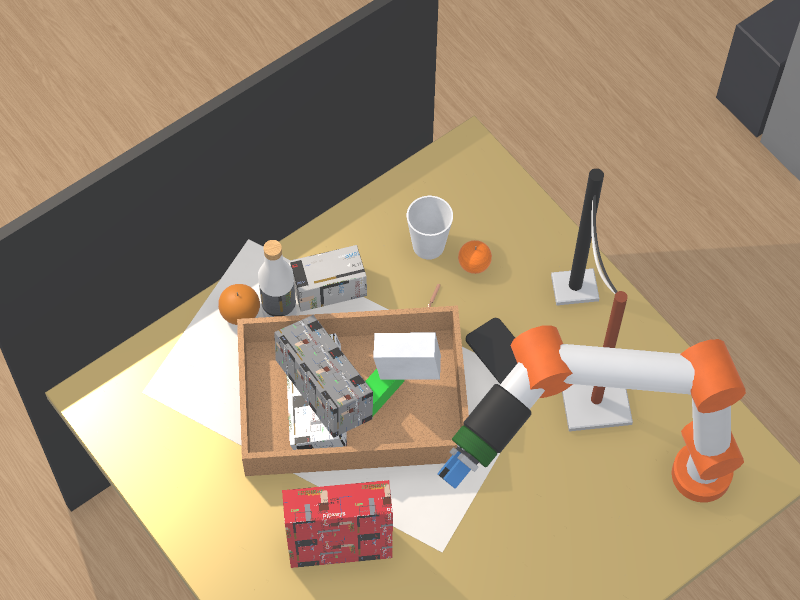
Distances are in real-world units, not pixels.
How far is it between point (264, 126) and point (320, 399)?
52.9 cm

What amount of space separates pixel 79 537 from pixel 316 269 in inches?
41.28

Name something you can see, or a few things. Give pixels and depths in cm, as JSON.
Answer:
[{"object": "cup", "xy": [429, 225], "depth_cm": 328.1}]

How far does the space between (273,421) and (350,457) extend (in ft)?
0.546

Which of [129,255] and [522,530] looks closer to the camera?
[522,530]

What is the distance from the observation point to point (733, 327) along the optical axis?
13.555ft

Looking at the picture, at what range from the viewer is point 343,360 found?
304.5cm

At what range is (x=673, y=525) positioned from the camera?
304.1 centimetres

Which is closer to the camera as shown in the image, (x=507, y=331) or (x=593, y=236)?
(x=593, y=236)

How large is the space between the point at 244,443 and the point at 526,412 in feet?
1.787

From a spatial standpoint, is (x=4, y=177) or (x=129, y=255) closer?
(x=129, y=255)

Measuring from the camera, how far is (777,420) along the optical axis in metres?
4.024

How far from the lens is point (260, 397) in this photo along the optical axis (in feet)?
10.310

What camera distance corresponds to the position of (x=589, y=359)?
2708 millimetres

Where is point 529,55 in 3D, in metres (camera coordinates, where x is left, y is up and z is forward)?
(-0.317, 0.599, 4.479)

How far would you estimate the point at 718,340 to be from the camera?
2.696m

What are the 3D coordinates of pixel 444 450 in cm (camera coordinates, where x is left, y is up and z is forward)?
(-7.4, -25.0, 304.1)

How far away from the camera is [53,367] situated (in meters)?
3.388
